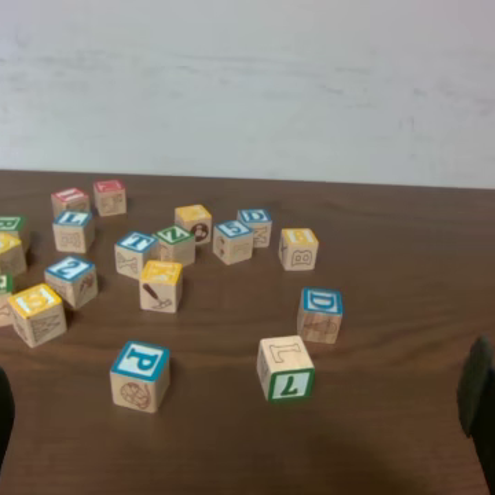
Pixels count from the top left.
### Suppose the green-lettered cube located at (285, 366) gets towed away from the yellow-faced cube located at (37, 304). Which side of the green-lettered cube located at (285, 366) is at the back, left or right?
left

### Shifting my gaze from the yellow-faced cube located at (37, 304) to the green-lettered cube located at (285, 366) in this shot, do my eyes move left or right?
right

